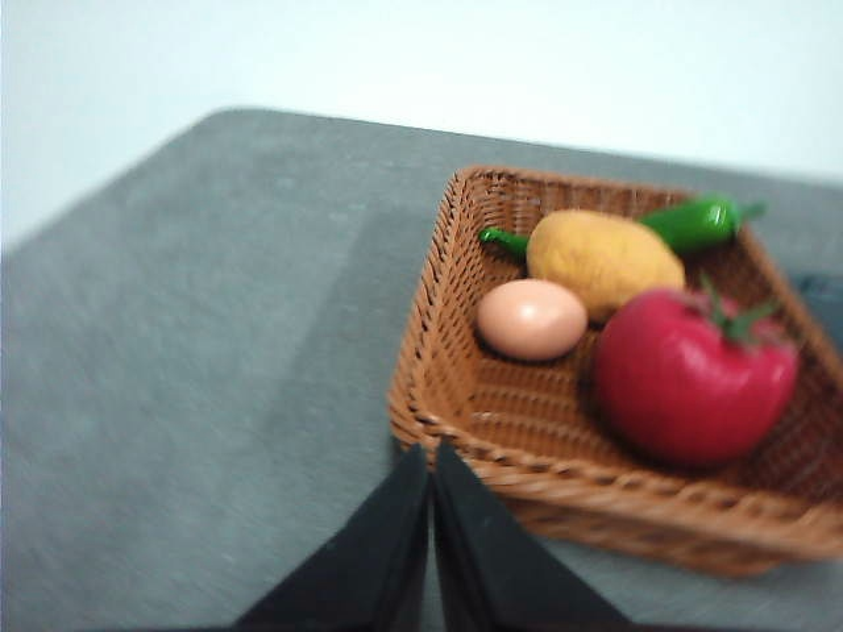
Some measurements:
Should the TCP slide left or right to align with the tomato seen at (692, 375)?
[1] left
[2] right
[2]
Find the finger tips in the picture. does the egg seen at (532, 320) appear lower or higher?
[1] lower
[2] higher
[2]
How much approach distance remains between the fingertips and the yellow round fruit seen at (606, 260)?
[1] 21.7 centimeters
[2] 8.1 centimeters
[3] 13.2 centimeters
[1]
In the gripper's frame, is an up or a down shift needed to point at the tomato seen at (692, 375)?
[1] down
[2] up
[1]
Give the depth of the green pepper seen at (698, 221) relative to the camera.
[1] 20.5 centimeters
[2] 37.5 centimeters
[2]
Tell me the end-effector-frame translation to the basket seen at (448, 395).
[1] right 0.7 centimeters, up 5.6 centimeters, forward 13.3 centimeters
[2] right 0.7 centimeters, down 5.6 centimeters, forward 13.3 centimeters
[2]
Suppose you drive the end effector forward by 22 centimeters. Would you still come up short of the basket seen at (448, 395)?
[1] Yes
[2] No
[2]
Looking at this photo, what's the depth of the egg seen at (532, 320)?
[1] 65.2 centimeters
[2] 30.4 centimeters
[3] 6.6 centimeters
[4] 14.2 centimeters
[2]
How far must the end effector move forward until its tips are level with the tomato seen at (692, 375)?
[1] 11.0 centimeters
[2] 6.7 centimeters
[1]
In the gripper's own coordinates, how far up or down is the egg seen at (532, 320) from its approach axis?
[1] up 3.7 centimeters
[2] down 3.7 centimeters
[2]
